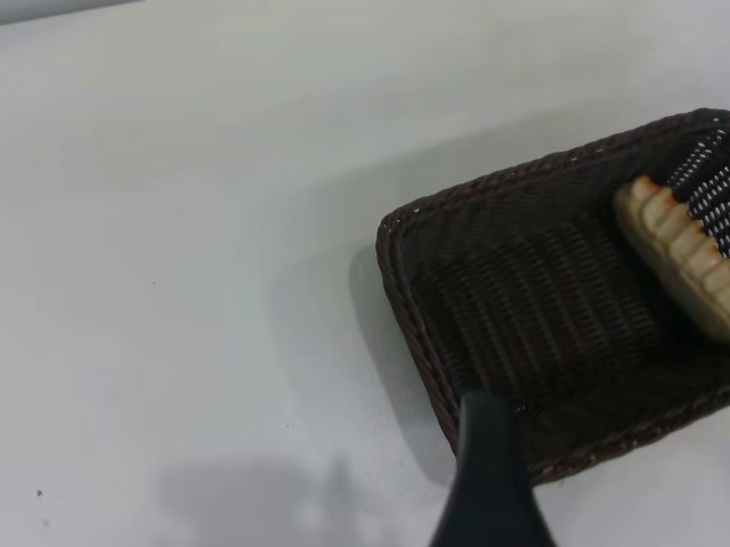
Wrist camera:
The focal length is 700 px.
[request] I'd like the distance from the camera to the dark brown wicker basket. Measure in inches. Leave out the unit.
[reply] 21.6
